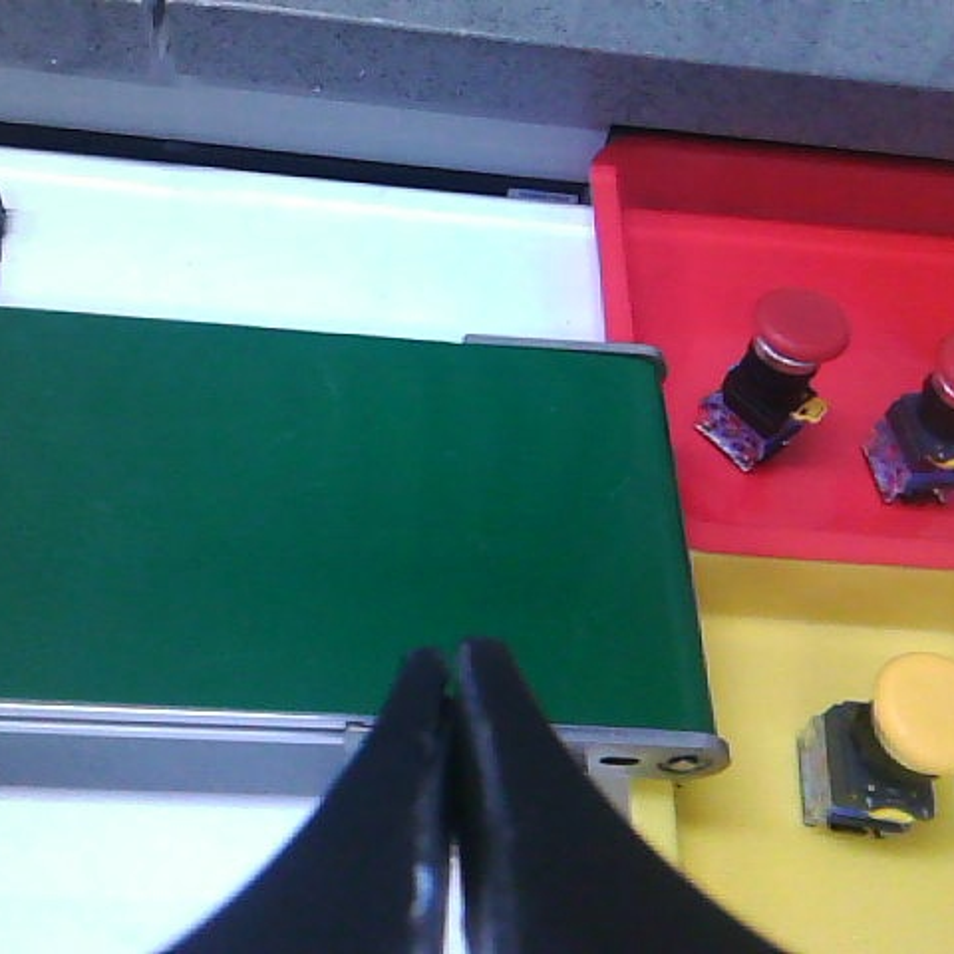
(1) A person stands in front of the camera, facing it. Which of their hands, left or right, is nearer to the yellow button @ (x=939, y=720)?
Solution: left
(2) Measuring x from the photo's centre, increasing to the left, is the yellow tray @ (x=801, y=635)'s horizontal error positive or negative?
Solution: negative
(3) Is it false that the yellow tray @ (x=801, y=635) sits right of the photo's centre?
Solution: no
